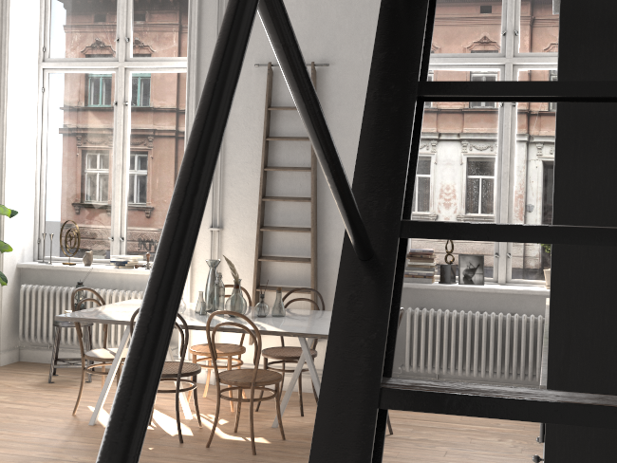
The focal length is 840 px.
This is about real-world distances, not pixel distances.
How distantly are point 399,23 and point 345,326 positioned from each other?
52 cm

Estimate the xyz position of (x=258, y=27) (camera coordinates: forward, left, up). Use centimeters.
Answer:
(724, 43, 175)

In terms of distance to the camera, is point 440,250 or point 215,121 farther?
point 440,250

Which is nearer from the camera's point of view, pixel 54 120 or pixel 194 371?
pixel 194 371

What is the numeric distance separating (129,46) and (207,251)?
2.23 m

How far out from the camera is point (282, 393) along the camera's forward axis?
23.4ft

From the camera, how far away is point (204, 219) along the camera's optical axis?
7.43 m

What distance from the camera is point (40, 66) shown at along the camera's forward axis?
27.5 feet

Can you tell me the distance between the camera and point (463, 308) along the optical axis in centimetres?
708

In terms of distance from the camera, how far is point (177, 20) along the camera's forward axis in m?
8.01

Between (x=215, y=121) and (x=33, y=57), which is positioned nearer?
(x=215, y=121)

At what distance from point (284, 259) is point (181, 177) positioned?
6538 mm

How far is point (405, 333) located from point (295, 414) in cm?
131

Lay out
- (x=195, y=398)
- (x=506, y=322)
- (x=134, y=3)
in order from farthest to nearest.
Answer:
(x=134, y=3)
(x=506, y=322)
(x=195, y=398)

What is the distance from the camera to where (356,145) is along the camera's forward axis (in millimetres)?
7022

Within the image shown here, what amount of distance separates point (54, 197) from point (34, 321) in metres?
1.23

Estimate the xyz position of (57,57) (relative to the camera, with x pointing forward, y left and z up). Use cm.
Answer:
(837, 246, 171)

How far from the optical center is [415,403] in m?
1.07

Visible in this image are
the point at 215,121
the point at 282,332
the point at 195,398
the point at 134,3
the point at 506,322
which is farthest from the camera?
the point at 134,3

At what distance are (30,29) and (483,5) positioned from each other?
432 centimetres

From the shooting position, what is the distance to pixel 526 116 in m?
7.11

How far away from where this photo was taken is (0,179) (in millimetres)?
7992

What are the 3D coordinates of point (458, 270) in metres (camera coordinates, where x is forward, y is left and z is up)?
(7.31, -1.31, -0.34)
